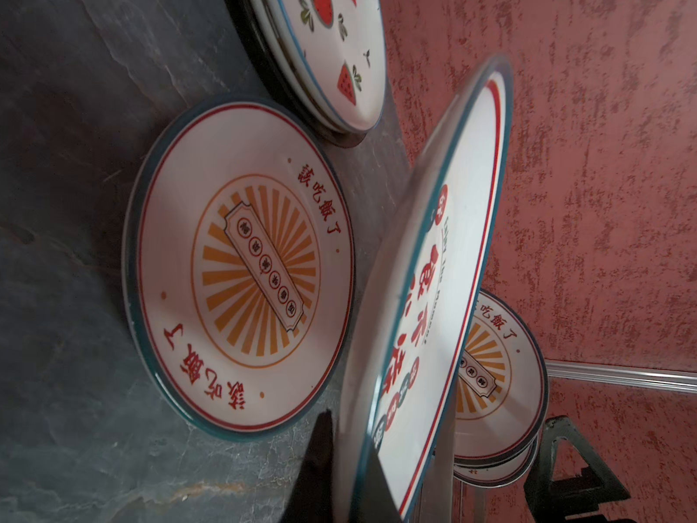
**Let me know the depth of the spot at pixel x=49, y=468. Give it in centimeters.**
The spot at pixel x=49, y=468 sits about 10.7 centimeters away.

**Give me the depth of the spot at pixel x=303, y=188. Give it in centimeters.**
Maybe 23.5 centimeters.

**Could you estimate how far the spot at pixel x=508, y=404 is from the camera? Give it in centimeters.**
30.4 centimeters.

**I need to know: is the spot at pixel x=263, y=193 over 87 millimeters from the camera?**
Yes.

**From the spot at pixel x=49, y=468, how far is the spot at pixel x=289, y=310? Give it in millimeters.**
Estimated: 138 millimeters.

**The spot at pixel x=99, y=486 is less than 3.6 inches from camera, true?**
No.

